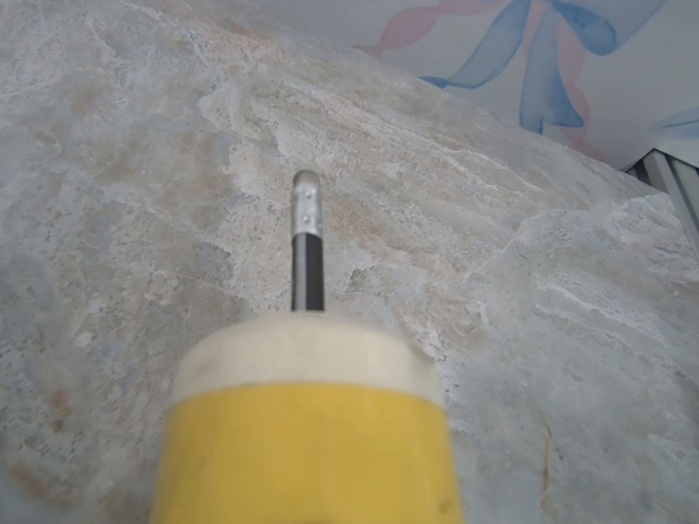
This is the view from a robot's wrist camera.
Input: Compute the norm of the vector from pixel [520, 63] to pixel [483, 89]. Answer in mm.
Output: Looks like 31mm.
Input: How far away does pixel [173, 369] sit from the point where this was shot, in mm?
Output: 124mm or so.
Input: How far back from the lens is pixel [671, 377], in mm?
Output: Close to 212mm.
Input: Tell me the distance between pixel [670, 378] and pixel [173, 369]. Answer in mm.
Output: About 240mm, straight-line.
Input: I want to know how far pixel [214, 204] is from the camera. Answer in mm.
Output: 169mm.
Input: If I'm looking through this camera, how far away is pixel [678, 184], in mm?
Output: Somewhere near 342mm.
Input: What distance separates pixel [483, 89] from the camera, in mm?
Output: It's about 343mm away.
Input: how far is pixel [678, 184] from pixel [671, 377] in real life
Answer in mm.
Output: My estimate is 199mm.
